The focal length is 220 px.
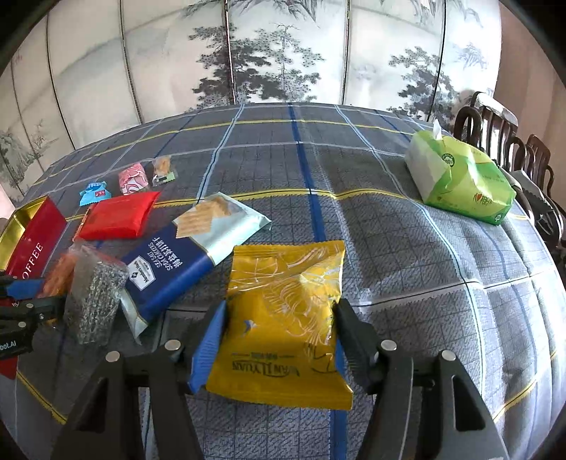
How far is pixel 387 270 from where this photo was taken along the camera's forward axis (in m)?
0.134

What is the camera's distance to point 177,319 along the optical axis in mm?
121

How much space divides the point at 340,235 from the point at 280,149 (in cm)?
15.4

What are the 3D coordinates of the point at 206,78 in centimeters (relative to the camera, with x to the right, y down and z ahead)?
(-30.2, -69.0, 67.1)

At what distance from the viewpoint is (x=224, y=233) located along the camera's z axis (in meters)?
0.144

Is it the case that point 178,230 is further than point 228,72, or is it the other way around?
point 228,72

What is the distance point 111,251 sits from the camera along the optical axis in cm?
15.6

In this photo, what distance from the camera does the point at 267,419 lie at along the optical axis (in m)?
0.084

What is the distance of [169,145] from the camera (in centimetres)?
28.9

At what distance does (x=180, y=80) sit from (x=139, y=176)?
0.831 metres

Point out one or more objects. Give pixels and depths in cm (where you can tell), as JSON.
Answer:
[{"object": "painted folding screen", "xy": [283, 53]}, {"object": "yellow snack pack", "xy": [283, 318], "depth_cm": 9.9}, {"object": "green tissue pack", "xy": [460, 177], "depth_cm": 15.1}, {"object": "checked tablecloth", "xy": [388, 247], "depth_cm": 14.5}, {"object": "small clear cookie pack", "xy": [163, 169]}]

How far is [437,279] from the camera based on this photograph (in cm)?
11.9

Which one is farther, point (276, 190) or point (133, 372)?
point (276, 190)

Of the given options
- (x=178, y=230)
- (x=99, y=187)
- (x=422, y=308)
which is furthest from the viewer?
(x=99, y=187)

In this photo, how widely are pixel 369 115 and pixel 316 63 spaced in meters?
0.568

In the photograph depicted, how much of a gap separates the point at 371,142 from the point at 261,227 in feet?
0.774

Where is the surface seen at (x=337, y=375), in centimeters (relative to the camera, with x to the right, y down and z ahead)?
(2.6, 5.8, 8.2)

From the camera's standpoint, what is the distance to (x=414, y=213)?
16.3 cm
